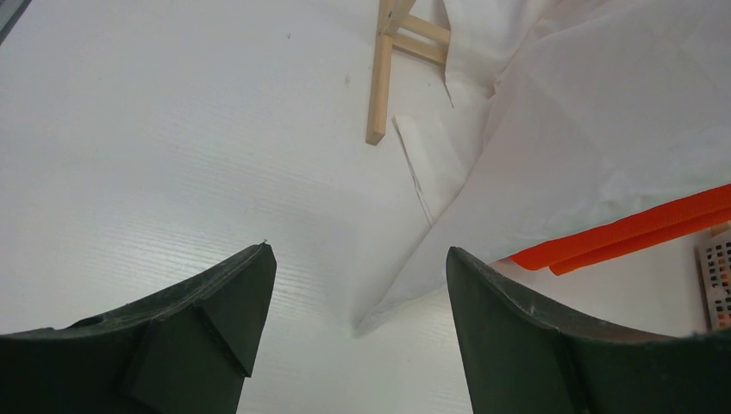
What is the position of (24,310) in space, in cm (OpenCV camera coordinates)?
(-22.8, 6.6, 24.4)

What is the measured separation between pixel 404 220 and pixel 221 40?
0.245 metres

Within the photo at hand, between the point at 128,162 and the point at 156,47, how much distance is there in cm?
11.1

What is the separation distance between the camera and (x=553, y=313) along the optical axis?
8.0 centimetres

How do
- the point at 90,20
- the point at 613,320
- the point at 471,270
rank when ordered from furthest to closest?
1. the point at 613,320
2. the point at 90,20
3. the point at 471,270

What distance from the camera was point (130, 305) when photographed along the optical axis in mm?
86

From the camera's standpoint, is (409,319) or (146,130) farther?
(409,319)

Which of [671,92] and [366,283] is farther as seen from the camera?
[366,283]

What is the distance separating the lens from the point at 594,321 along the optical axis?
75mm

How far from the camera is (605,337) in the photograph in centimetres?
6.1

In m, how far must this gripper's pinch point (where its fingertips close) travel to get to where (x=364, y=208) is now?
0.213

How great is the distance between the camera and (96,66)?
302mm

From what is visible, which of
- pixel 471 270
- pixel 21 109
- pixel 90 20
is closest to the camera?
pixel 471 270

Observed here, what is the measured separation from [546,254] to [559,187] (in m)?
0.126

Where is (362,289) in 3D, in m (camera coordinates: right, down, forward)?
(-0.007, 0.070, 0.338)

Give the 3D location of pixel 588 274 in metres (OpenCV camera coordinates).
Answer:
(0.266, 0.077, 0.454)

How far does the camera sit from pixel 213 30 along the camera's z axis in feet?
1.151

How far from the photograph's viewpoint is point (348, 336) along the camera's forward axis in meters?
0.323

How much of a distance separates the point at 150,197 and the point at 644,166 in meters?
0.330

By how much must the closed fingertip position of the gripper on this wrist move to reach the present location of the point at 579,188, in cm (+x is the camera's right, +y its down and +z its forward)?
(12.6, -3.0, 6.6)

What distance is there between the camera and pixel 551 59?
0.316m

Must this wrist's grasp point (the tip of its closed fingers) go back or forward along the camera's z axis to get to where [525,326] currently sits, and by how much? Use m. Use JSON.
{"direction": "back", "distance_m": 0.078}

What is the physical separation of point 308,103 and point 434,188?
15.6 centimetres

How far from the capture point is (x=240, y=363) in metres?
0.113

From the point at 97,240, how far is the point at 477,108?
1.303 ft

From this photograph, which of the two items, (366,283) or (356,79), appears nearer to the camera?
(366,283)

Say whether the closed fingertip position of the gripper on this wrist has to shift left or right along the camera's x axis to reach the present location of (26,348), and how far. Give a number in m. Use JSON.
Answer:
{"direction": "left", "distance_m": 0.037}
